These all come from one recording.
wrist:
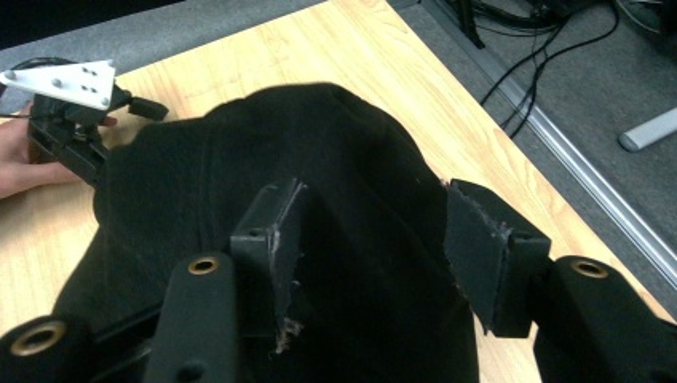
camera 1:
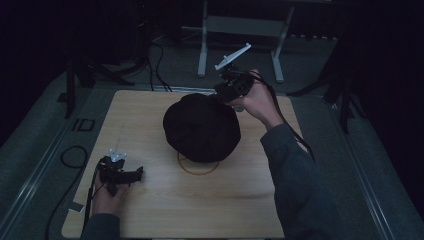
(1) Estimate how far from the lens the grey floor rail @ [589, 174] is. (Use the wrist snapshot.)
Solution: 1.144 m
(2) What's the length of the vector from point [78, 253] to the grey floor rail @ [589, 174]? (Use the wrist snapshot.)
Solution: 1.363 m
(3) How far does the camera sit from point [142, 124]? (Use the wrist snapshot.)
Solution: 0.439 m
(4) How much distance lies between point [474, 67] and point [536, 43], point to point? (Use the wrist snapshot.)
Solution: 0.309 m
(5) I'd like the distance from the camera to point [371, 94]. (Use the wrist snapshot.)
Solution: 0.466 m
